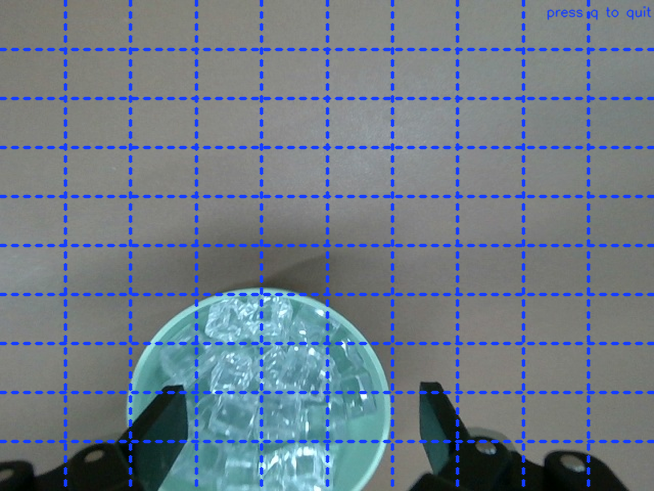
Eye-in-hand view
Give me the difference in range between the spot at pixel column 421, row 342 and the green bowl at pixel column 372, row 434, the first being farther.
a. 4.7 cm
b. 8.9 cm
a. 4.7 cm
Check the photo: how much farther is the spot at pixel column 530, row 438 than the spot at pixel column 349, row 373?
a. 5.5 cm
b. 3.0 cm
a. 5.5 cm
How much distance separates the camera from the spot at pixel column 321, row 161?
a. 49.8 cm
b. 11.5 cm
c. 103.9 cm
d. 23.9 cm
d. 23.9 cm
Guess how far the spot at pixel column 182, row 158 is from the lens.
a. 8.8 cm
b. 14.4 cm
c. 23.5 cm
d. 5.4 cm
c. 23.5 cm
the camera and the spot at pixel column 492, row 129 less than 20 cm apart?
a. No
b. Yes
a. No
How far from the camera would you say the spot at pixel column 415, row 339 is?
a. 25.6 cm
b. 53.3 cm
a. 25.6 cm
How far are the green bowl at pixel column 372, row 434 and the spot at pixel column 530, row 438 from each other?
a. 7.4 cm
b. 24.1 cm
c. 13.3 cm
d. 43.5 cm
c. 13.3 cm
